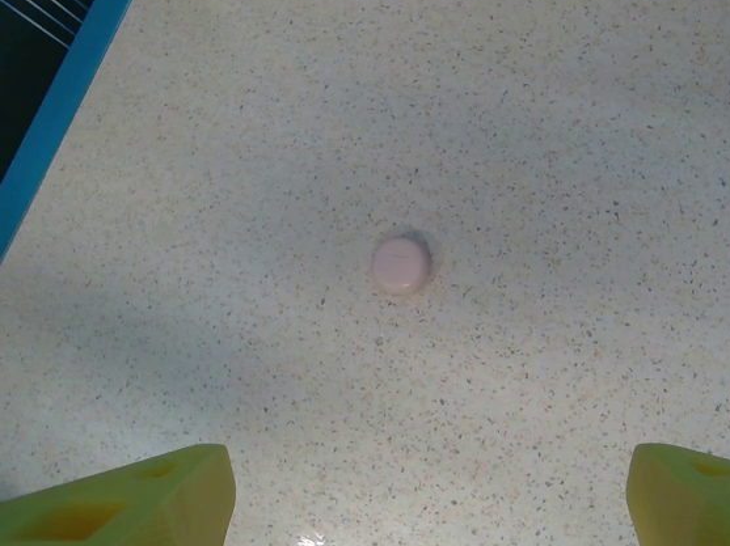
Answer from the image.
* **gap fingertips the small pink round disc:** 0.330 meters.
